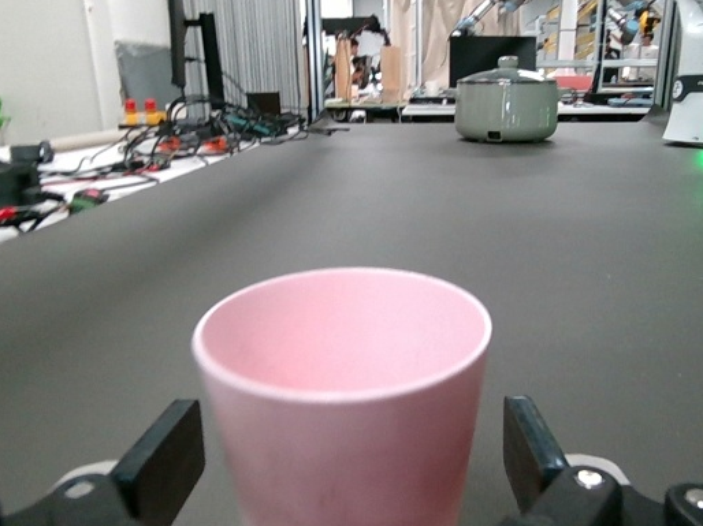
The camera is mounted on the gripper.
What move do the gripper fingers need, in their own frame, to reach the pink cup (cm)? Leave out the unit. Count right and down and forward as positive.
(-0.4, -2.2, -0.4)
